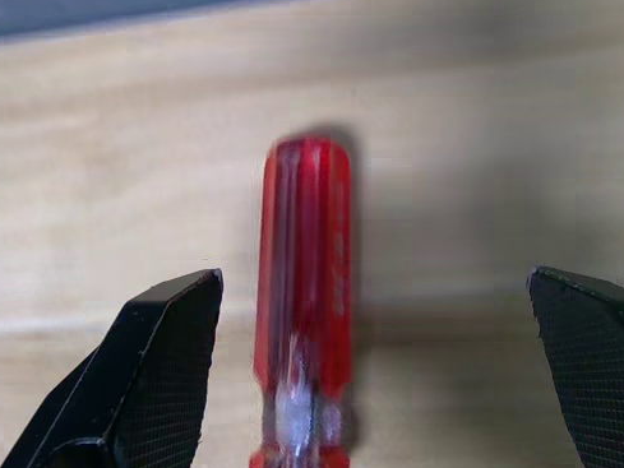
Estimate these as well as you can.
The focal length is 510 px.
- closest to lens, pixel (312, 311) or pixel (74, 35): Pixel (312, 311)
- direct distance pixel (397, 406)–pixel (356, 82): 10.1 centimeters
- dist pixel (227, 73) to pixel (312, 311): 9.3 centimeters
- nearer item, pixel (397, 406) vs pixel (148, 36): Pixel (397, 406)
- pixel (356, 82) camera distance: 16.3 centimeters
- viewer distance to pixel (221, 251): 15.3 centimeters
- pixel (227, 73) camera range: 17.3 centimeters
